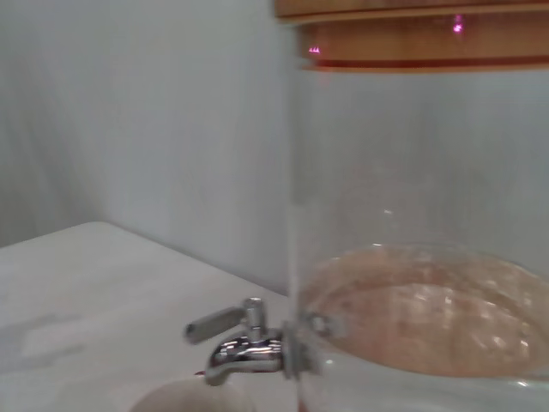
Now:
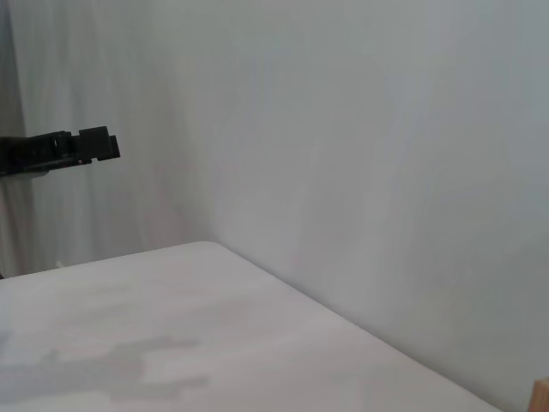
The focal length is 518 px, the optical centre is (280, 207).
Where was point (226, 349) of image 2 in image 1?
[102, 310]
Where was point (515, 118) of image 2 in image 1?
[299, 68]
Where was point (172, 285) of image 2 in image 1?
[56, 265]
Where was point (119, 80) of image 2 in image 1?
out of view
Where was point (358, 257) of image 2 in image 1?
[216, 210]
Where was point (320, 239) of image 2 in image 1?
[185, 201]
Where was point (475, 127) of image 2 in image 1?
[274, 81]
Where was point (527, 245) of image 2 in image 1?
[326, 174]
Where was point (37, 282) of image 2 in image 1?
out of view
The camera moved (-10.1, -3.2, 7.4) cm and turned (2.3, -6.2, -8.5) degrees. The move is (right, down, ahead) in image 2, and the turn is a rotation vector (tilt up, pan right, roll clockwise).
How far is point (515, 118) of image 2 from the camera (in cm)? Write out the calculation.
Same point in image 1: (299, 68)
Lens distortion: small
With the camera's turn undone = (299, 68) rotated by (-2.3, 6.2, 8.5) degrees = (374, 97)
Disparity in x = 374 - 515 = -141 px
Pixels from centre = 374 - 280 = 94 px
Depth = (focal length * move right - pixels from centre * move ahead) / disparity = (518 * (-10.1) - 94 * 7.4) / (-141) = (-5231.8 - 695.6) / (-141) = -5927.4 / (-141) = 42.0 cm
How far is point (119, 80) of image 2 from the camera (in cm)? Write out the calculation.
Same point in image 1: out of view, so can't triangulate
Estimated depth ≈ 100.7 cm
